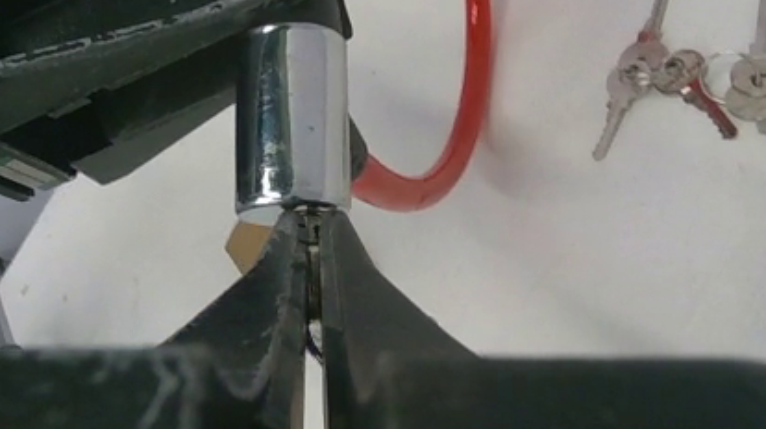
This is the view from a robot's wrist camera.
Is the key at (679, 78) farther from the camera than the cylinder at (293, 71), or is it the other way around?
the key
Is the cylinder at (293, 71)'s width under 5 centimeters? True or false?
true
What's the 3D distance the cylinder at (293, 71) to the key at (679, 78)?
approximately 18.7 centimeters
